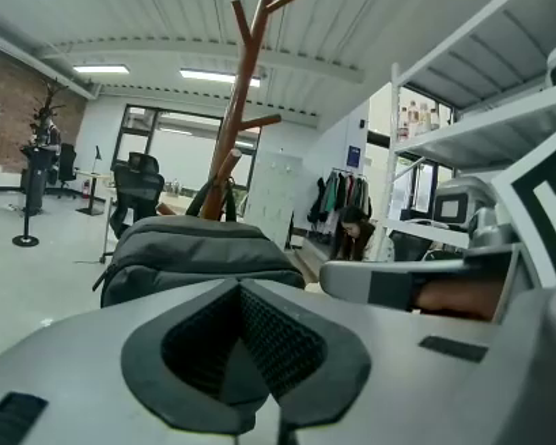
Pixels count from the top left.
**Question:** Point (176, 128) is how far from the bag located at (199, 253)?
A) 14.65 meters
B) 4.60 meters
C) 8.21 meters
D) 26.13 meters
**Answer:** B

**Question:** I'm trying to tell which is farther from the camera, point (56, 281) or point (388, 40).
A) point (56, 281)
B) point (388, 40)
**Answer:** B

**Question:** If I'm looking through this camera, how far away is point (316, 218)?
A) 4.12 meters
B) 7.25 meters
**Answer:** A

